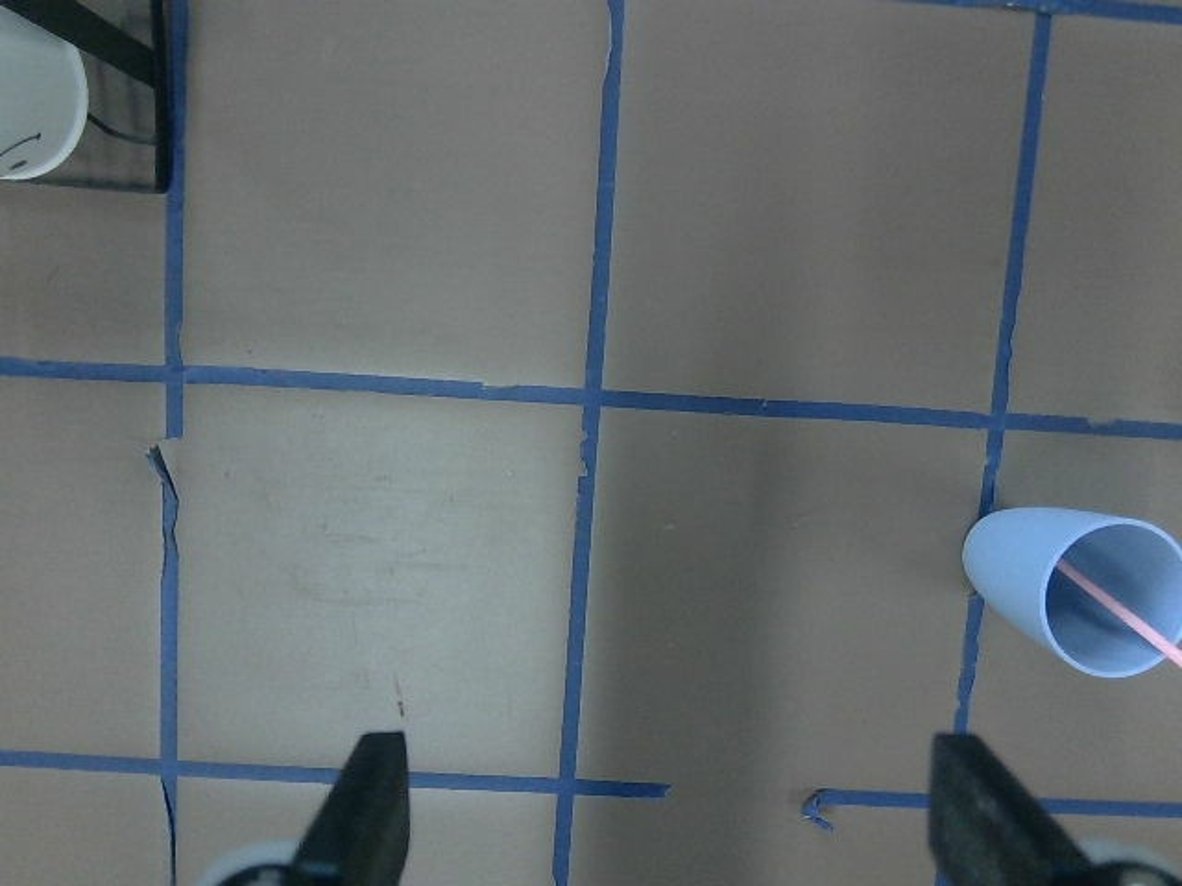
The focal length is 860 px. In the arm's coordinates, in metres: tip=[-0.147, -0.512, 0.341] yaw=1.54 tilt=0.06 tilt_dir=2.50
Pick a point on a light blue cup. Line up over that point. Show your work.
Light blue cup: at (1127, 554)
Spot straight below the gripper: (600, 508)
Error right in the picture ≈ 0.275 m
Error up in the picture ≈ -0.023 m
Picture right, in the arm's axes = (cos(yaw), sin(yaw)) = (cos(1.54), sin(1.54)) = (0.031, 1.000)
Picture up, in the arm's axes = (-sin(yaw), cos(yaw)) = (-1.000, 0.031)
Move = error right × picture right + error up × picture up = 0.275 × (0.031, 1.000) + (-0.023) × (-1.000, 0.031) = (0.032, 0.274) m
Target = tip + move = (-0.147, -0.512) + (0.032, 0.274) = (-0.115, -0.238) m
Length of the move = √(0.032² + 0.274²) = 0.276 m
Lined up before moving (within 0.02 m)? 0.276 ≥ 0.02, so no
